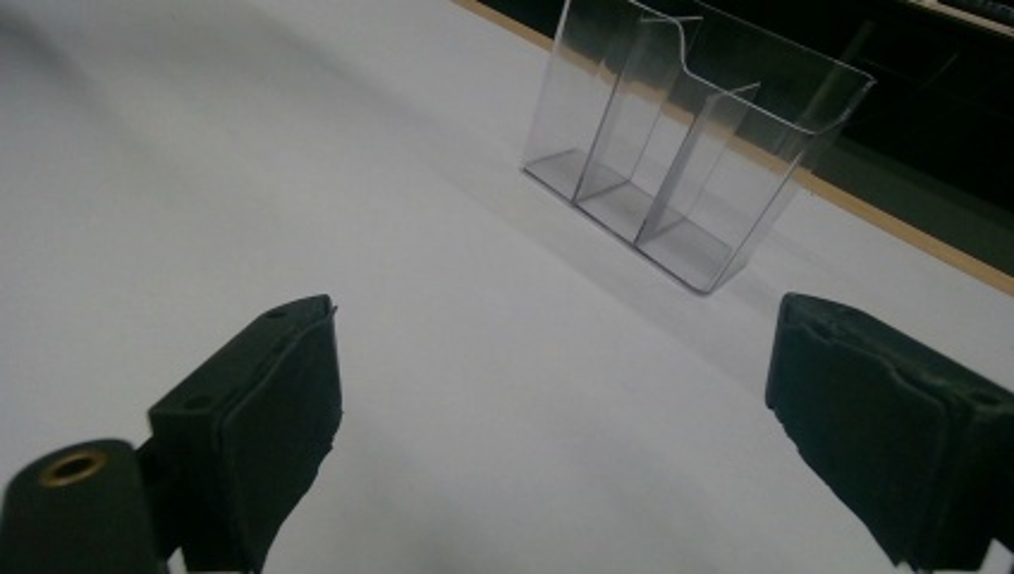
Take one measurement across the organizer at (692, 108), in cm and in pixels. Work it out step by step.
Real span: about 12.7 cm
Edges: (561, 29), (790, 190)
Span in the image = sqrt((790 - 561)^2 + (190 - 29)^2) = 280 px
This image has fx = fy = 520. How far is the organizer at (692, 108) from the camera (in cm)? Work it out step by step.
Distance from the camera = focal length * real span / span in the image = 520 * 12.7 / 280 = 23.6 cm
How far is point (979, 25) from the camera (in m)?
0.89
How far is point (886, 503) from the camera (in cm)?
6.6
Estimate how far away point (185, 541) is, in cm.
6.2
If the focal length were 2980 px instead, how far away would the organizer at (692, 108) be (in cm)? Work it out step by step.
Distance from the camera = focal length * real span / span in the image = 2980 * 12.7 / 280 = 135.2 cm
